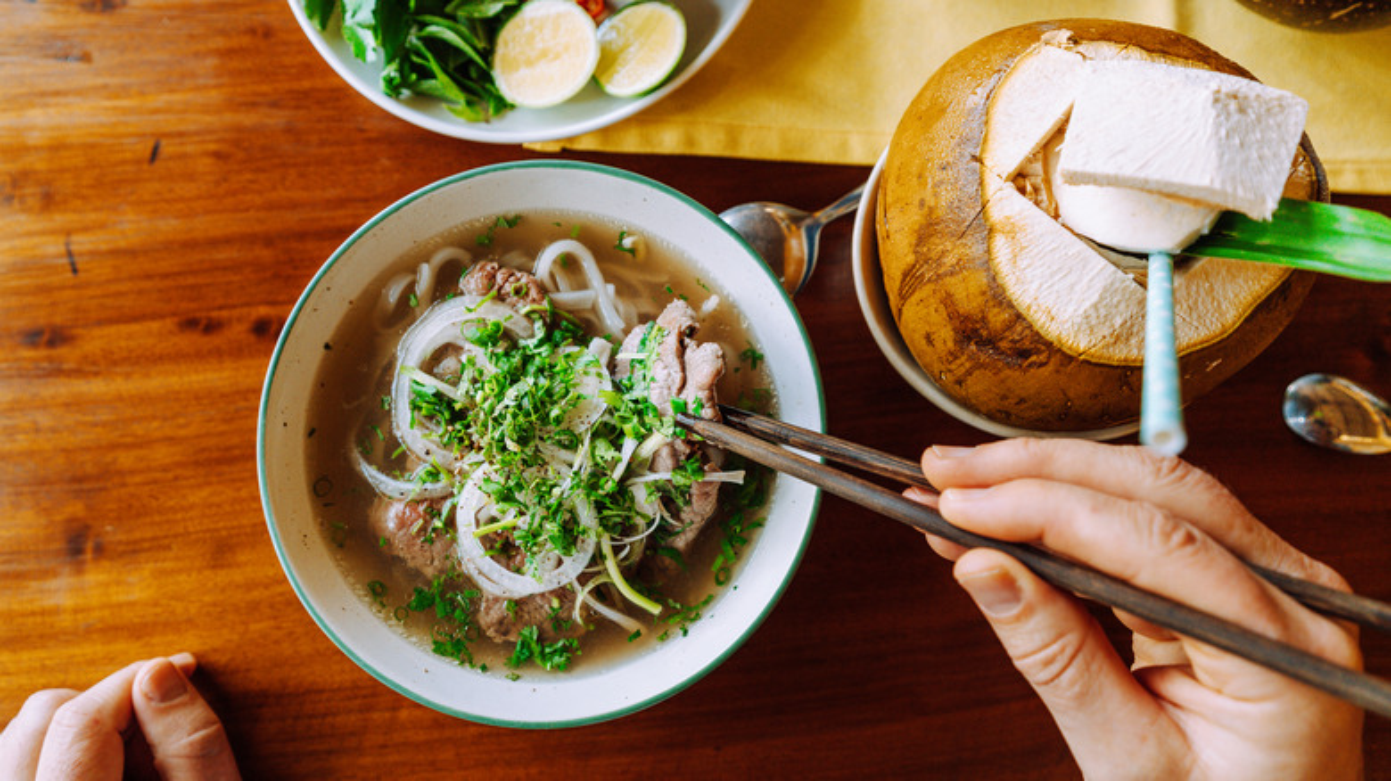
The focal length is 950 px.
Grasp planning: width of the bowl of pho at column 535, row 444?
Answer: Roughly 20.1cm.
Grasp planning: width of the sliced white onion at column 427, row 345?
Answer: Roughly 3.3cm.
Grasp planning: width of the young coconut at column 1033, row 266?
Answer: Roughly 11.7cm.
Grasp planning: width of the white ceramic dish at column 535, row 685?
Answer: Roughly 19.3cm.
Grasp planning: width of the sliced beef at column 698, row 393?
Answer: Roughly 3.7cm.
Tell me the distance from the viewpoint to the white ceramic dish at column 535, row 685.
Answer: Close to 33.7cm.
